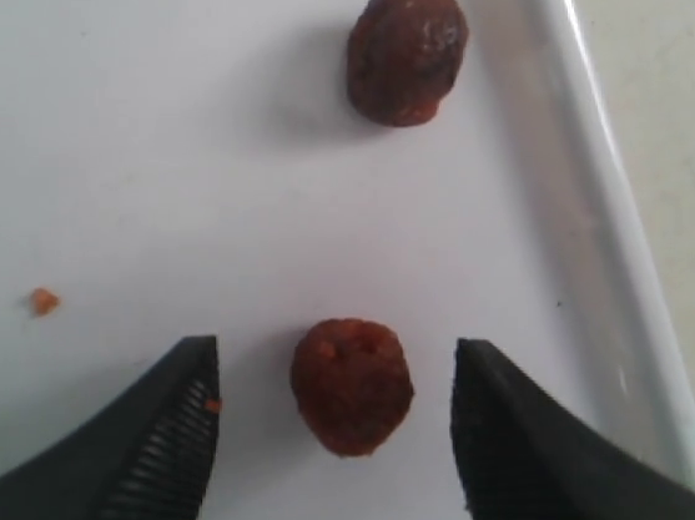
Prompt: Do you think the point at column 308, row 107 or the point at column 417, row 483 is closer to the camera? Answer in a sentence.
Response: Weighing the point at column 308, row 107 against the point at column 417, row 483 for camera distance, the nearer is the point at column 308, row 107.

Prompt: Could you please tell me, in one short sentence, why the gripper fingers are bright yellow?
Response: The gripper fingers are actually black, not yellow.

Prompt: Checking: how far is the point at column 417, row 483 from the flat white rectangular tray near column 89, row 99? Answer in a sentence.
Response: The vector from the point at column 417, row 483 to the flat white rectangular tray near column 89, row 99 has a length of 113 millimeters.

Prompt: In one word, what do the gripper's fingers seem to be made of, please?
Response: Rubber

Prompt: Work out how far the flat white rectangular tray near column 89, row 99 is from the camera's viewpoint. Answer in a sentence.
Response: The distance from the camera to the flat white rectangular tray near column 89, row 99 is 122 millimeters.

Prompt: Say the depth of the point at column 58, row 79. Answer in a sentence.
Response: The point at column 58, row 79 sits 120 millimeters from the camera.

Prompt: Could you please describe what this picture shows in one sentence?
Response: Two reddish-brown, lumpy round items sit on a white surface with a raised edge, with one of them between the two dark fingers of a gripper and a small orange-red crumb off to the left.

